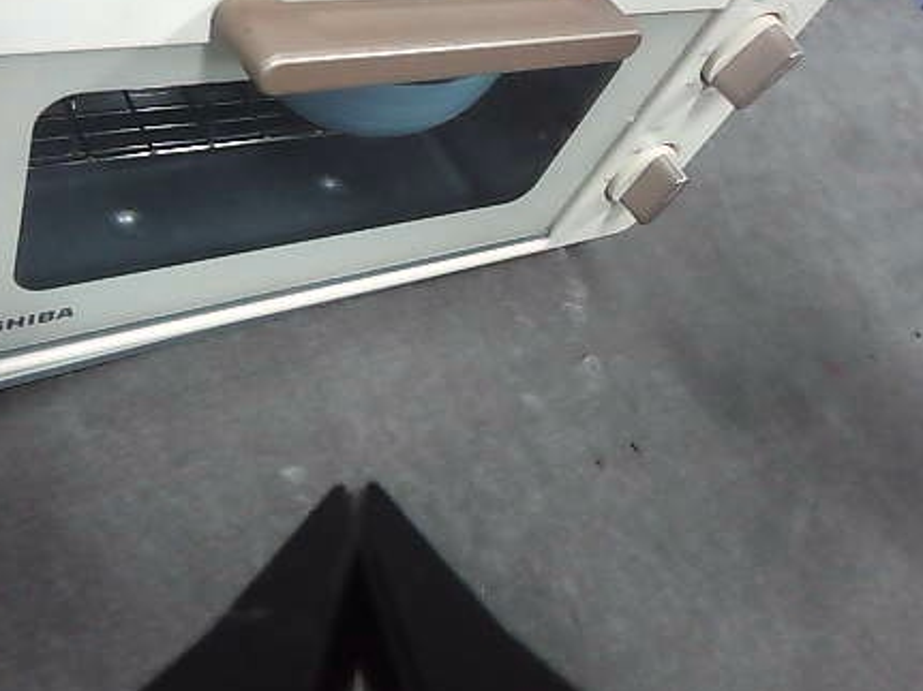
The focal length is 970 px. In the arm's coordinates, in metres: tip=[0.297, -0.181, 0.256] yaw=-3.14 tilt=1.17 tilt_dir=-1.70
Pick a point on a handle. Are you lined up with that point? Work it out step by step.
Handle: at (427, 33)
Going straight down, the gripper lands: below the image
Offset right in the image ≈ 0.026 m
Offset up in the image ≈ 0.166 m
Image right, in the arm's axes = (cos(yaw), sin(yaw)) = (cos(-3.14), sin(-3.14)) = (-1.000, -0.002)
Image up, in the arm's axes = (-sin(yaw), cos(yaw)) = (0.002, -1.000)
Move = offset right · image right + offset up · image up = 0.026 · (-1.000, -0.002) + 0.166 · (0.002, -1.000) = (-0.026, -0.166) m
Target = tip + move = (0.297, -0.181) + (-0.026, -0.166) = (0.271, -0.347) m
Distance to move = √((-0.026)² + (-0.166)²) = 0.168 m
Lined up (within 0.02 m)? 0.168 ≥ 0.02, so no
